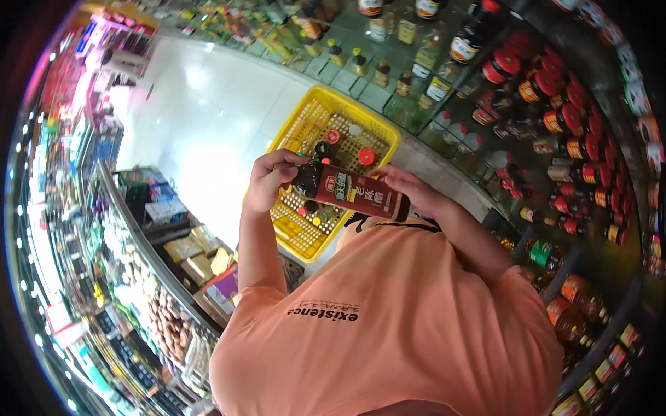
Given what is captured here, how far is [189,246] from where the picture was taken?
1.611 m

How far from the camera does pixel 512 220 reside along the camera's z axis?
1.036m

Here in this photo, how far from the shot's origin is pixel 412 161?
1436 millimetres

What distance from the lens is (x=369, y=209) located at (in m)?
0.360

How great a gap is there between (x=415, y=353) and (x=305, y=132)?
35.08 inches

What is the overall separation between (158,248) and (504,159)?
245.5 centimetres

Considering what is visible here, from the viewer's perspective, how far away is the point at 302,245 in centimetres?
84.5

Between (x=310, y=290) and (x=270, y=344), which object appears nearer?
(x=270, y=344)

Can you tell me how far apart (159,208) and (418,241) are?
2277 millimetres

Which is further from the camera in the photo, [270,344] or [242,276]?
[242,276]

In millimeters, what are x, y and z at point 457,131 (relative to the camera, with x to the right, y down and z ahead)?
(552, -346, 813)

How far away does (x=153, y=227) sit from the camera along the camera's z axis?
1491 millimetres

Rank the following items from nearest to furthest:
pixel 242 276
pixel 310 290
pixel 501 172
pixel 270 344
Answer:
1. pixel 270 344
2. pixel 310 290
3. pixel 242 276
4. pixel 501 172

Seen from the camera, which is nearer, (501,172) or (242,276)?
(242,276)

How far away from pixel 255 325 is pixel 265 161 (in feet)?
0.811

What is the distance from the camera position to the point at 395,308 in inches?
9.41

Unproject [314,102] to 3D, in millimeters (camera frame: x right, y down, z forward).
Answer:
(-72, -402, 757)

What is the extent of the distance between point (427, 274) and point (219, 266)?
5.343ft

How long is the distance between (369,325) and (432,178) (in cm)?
160.5

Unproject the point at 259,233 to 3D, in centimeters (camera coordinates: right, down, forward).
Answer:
(-13.2, 4.6, 37.3)

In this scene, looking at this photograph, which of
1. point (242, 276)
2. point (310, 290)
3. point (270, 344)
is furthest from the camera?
point (242, 276)

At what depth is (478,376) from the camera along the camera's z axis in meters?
0.129

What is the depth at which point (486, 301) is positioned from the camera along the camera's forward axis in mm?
206
